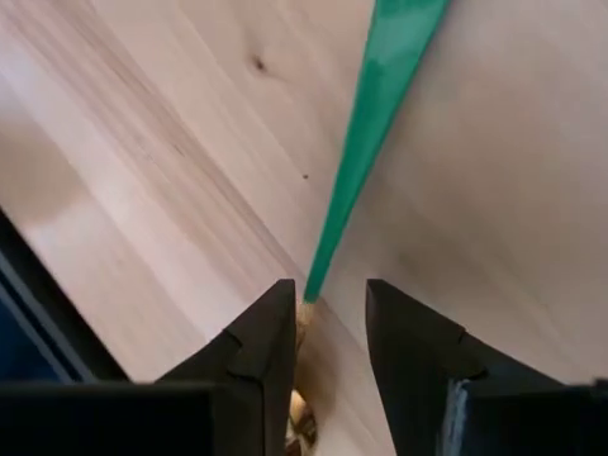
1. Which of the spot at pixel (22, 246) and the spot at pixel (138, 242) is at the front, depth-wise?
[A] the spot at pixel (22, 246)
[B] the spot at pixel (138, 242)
B
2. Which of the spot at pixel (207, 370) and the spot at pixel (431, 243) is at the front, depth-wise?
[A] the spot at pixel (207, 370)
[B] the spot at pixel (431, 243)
A
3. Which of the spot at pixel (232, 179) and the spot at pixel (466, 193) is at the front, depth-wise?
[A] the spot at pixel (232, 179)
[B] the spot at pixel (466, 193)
B
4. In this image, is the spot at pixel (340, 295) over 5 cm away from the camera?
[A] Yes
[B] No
A
